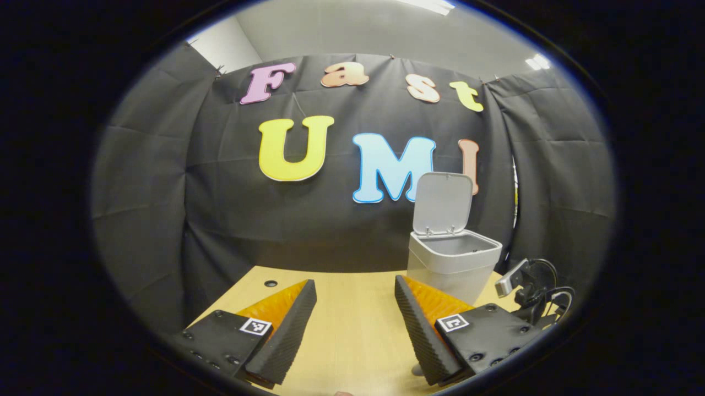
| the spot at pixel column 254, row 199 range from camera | 0.723 meters |
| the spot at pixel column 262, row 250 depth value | 0.740 meters |
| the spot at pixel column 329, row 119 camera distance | 0.718 meters |
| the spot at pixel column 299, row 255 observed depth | 0.751 meters |
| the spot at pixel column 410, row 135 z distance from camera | 0.747 meters |
